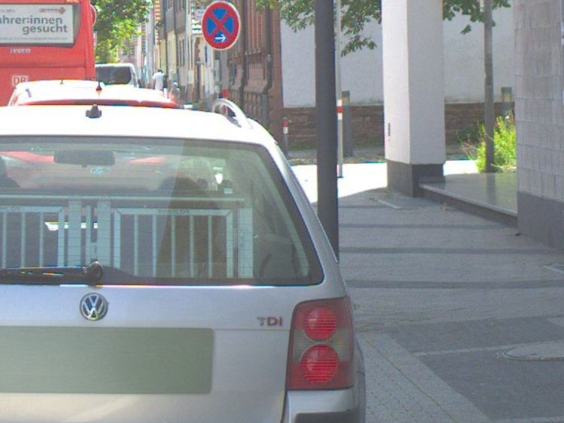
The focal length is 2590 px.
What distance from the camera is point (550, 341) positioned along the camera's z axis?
47.5 feet

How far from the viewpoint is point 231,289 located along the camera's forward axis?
749 centimetres

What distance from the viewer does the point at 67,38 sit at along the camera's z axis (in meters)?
41.8

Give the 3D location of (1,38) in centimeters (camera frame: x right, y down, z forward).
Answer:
(-452, -277, 4157)

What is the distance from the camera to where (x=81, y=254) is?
7612 mm

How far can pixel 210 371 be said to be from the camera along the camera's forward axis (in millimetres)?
7327

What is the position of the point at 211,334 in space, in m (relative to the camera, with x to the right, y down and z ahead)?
(-0.20, 0.34, 7.34)

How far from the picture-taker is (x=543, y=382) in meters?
12.9

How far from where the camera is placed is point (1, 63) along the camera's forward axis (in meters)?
41.6

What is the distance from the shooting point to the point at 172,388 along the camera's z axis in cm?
741

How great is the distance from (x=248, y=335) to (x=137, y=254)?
0.47 metres

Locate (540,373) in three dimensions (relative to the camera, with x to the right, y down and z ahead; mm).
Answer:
(1324, 821, 13333)

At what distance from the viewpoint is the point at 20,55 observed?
4168cm
